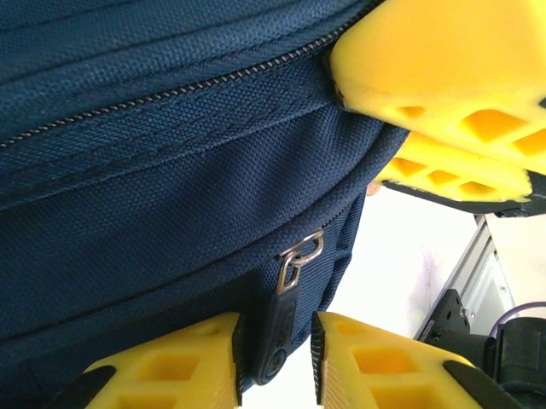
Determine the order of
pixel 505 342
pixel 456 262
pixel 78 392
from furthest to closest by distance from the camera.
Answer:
pixel 456 262 > pixel 505 342 > pixel 78 392

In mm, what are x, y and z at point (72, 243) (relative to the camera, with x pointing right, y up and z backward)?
(-40, -8, -66)

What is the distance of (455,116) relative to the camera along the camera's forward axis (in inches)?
2.41

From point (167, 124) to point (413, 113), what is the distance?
0.157 ft

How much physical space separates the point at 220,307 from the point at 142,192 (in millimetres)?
36

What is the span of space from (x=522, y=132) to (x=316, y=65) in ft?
0.136

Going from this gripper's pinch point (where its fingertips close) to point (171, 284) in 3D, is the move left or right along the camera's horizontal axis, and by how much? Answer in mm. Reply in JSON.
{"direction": "left", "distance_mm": 24}

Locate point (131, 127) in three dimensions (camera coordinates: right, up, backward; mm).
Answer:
(-27, 14, -63)

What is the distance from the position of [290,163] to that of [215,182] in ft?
0.056

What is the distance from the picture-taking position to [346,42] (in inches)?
2.70

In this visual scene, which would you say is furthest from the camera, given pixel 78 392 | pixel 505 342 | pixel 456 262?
pixel 456 262

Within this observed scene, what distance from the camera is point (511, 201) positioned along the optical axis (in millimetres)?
93

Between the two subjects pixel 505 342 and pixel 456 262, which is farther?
pixel 456 262

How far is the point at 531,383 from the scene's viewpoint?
11.38 inches

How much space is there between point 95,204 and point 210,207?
0.022 meters

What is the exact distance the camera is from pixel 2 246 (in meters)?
0.061

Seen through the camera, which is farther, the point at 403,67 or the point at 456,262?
the point at 456,262

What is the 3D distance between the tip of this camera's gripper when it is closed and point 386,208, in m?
0.322

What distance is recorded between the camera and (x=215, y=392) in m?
0.059

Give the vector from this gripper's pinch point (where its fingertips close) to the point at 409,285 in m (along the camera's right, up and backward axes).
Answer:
(0.158, -0.064, -0.300)

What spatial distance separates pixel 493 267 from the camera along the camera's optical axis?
589 millimetres

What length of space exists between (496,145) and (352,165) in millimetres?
28

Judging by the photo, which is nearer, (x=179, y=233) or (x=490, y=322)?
(x=179, y=233)

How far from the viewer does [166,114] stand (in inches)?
2.55

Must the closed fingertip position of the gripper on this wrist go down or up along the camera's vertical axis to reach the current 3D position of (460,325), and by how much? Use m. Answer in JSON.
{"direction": "down", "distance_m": 0.135}

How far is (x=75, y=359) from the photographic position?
0.078 metres

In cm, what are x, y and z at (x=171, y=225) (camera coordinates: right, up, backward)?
(-2.2, -0.5, -7.2)
